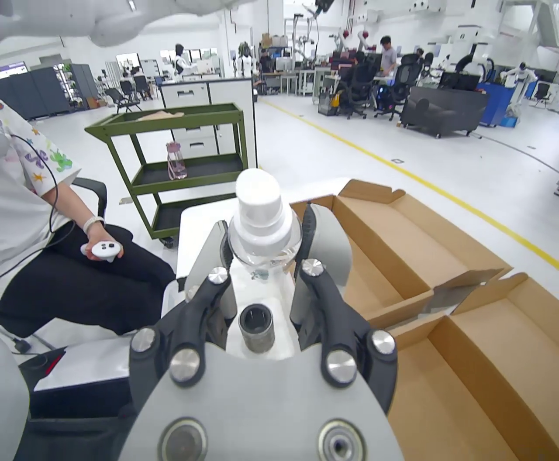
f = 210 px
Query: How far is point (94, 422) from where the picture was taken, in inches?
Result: 19.1
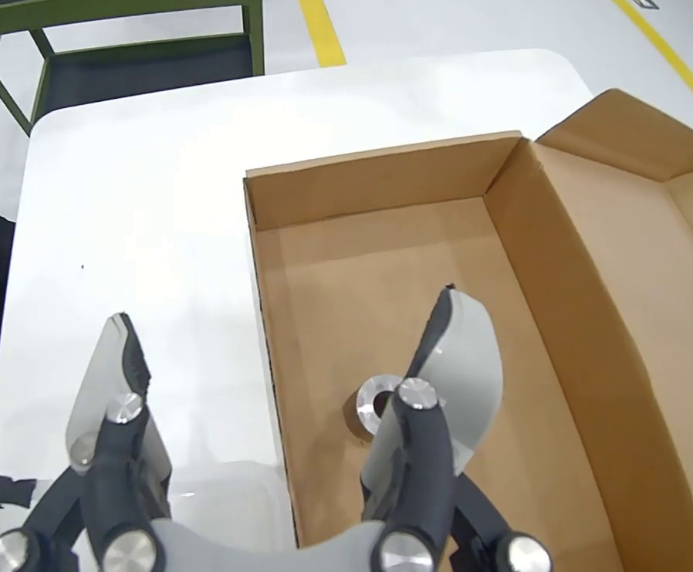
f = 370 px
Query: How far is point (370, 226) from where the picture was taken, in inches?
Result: 12.6
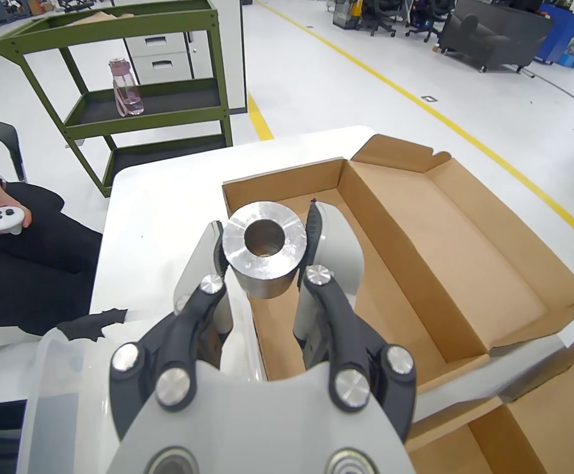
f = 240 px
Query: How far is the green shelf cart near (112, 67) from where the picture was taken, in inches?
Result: 32.2
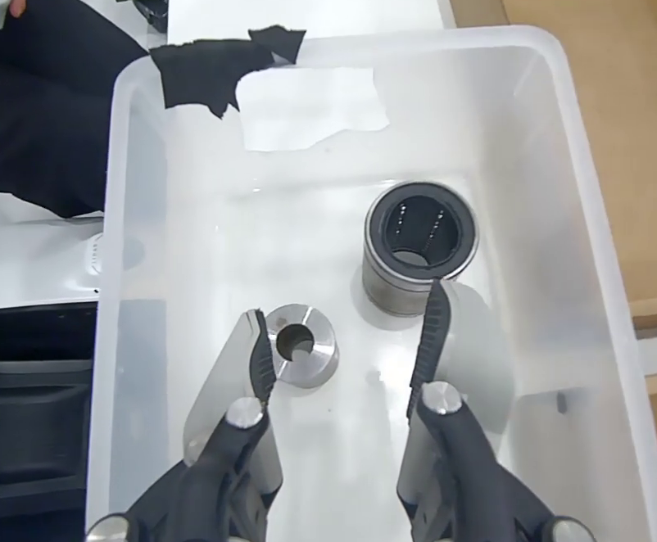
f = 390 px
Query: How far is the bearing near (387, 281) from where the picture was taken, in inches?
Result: 7.1
